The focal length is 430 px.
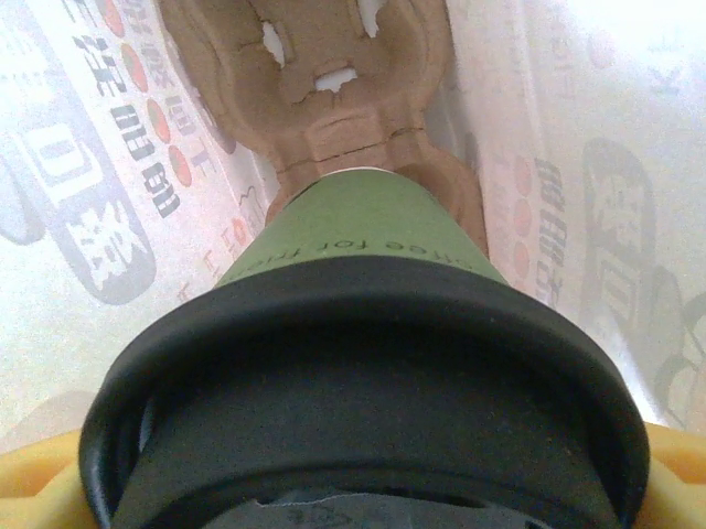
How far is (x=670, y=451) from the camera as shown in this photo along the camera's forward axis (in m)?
0.067

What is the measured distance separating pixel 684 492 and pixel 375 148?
6.39 inches

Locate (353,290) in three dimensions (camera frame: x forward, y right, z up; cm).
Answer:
(5.1, 0.0, -0.3)

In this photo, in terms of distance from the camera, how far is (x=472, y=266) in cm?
7.3

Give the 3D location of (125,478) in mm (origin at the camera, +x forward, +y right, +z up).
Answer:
(65, -35, -33)

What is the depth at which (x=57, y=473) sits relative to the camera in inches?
2.56

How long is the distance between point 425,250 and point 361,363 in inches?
0.94

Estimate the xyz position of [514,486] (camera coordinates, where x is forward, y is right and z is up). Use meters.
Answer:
(0.044, 0.016, -0.023)

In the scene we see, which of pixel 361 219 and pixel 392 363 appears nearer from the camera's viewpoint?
pixel 392 363

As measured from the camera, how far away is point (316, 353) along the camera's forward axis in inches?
2.08

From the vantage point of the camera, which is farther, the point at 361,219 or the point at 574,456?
the point at 361,219

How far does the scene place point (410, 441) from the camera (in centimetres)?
4.5

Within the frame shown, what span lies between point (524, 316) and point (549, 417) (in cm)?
1.4

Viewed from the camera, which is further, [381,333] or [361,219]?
[361,219]

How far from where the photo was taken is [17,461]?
0.067 metres

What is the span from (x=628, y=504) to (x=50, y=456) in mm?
88

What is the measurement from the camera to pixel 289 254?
0.068 metres

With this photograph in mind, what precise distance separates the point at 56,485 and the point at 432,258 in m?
0.064

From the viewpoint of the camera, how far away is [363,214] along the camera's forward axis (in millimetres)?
83

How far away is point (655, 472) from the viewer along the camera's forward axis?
2.47 inches
